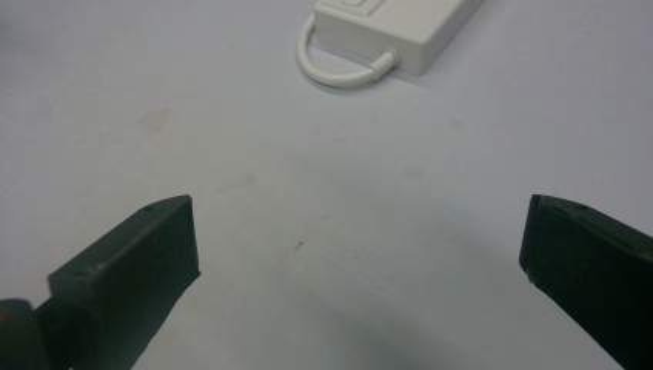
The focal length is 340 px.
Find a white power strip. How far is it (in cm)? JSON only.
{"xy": [398, 33], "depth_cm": 20.1}
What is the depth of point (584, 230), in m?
0.073
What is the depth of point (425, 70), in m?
0.213
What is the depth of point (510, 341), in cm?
13.0
